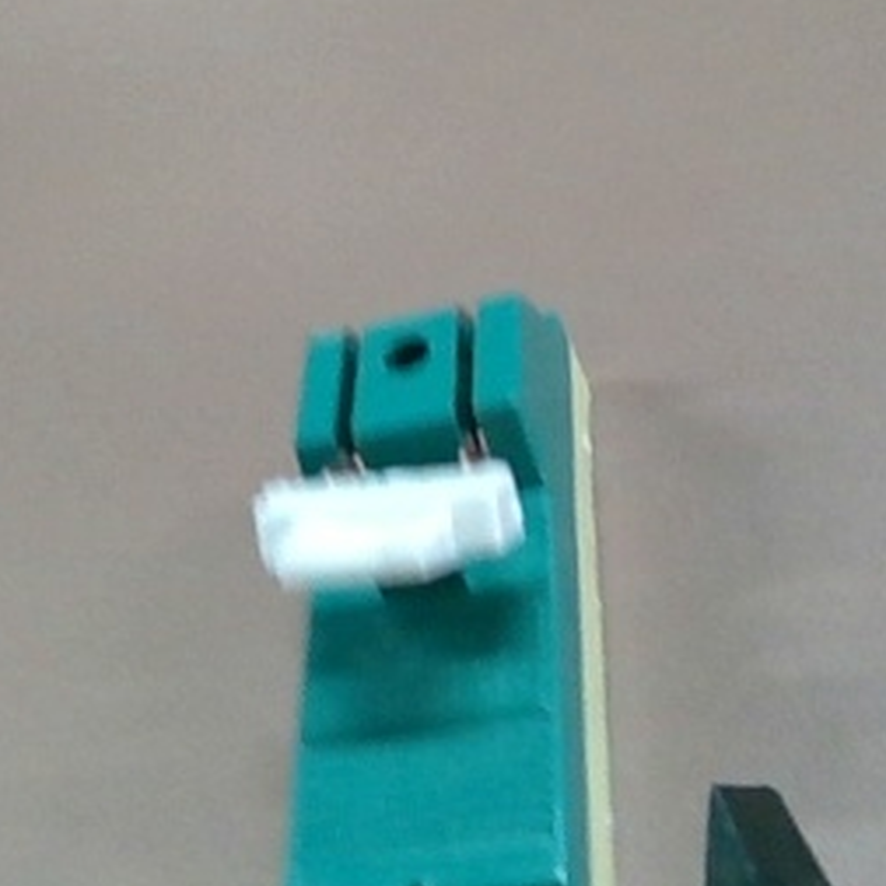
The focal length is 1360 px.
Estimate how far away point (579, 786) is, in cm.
20.0
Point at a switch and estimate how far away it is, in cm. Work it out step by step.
Location: (446, 649)
Edge pixels: (307, 652), (600, 634)
Size in the image = sqrt((600 - 307)^2 + (652 - 634)^2) = 294 px
Physical size: about 4.8 cm
Depth = focal length * physical size / size in the image = 1360 * 4.8 / 294 = 22.2 cm
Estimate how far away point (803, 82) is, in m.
0.329
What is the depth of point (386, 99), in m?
0.388
